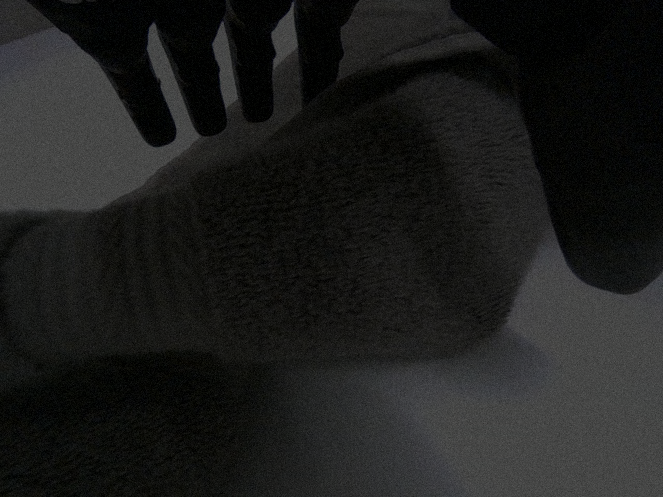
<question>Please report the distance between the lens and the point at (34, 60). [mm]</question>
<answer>470</answer>
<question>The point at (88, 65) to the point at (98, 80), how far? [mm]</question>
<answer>52</answer>
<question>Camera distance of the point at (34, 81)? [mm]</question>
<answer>418</answer>
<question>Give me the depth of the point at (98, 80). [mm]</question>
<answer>391</answer>
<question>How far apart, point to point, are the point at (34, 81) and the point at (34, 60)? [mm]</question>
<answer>79</answer>
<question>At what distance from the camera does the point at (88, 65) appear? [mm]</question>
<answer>423</answer>
